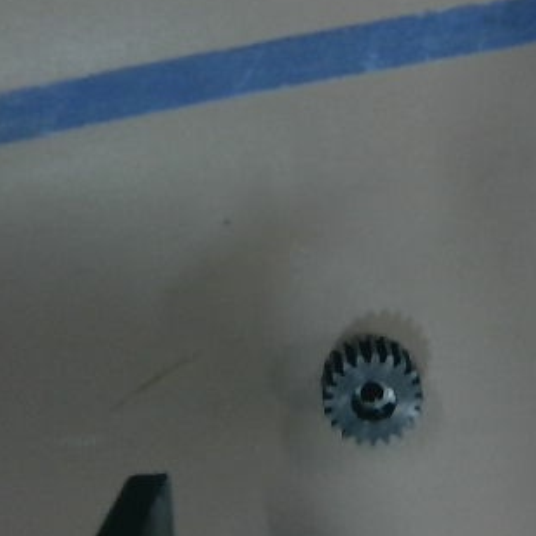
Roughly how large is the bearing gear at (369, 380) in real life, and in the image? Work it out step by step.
True size ≈ 2.4 cm
Endpoints: (364, 335), (377, 440)
Size in the image = √((377 − 364)² + (440 − 335)²) = 106 px
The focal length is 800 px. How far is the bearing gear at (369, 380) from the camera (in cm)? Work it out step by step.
Depth = focal length × true size ÷ size in the image = 800 × 2.4 ÷ 106 = 18.1 cm
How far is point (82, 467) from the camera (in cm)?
18.3
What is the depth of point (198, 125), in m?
0.17
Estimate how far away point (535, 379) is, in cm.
18.6
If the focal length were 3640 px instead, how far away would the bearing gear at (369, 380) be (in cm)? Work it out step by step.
Depth = focal length × true size ÷ size in the image = 3640 × 2.4 ÷ 106 = 82.4 cm
